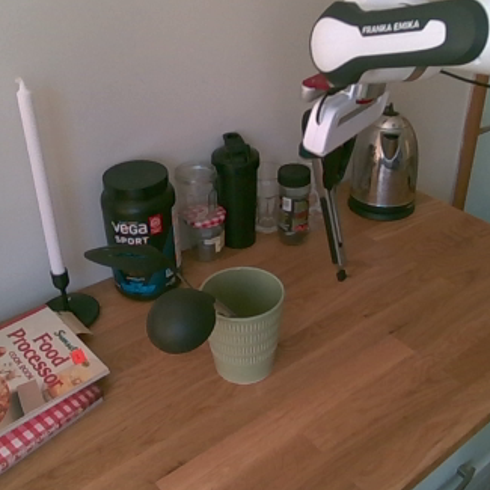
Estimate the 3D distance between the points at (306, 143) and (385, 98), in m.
0.186
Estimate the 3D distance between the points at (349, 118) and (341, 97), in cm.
4.1
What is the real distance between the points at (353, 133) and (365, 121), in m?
0.037
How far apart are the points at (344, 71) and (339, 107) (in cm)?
13.7
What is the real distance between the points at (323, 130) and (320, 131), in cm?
0.5
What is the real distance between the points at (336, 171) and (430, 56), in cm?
37.2
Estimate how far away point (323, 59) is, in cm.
71.8
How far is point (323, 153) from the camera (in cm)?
85.8
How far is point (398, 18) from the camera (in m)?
0.617
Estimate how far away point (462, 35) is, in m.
0.559
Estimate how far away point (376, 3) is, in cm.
77.7
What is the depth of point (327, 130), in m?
0.836
